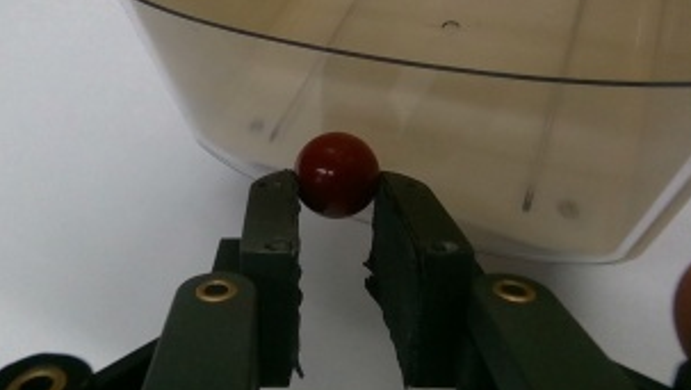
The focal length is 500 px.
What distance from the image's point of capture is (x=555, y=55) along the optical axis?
0.622ft

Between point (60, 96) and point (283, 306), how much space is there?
0.619 ft

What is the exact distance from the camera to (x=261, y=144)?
0.522ft

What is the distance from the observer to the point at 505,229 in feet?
0.474

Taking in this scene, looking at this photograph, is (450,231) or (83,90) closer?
(450,231)

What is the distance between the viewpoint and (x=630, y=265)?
144 millimetres

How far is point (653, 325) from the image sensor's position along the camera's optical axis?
13.6 centimetres

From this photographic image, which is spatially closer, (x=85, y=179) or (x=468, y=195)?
(x=468, y=195)

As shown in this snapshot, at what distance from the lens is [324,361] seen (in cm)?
13.8

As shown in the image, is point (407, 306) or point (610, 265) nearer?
point (407, 306)

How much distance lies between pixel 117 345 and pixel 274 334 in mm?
93

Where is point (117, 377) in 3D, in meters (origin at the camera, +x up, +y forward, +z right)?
(-0.024, 0.063, -0.030)

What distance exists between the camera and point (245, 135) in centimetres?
15.9

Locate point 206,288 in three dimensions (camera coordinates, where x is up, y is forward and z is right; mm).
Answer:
(-14, 71, -20)

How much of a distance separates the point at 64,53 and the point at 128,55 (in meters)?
0.037

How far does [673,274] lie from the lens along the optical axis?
14.2cm

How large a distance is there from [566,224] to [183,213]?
0.391 feet
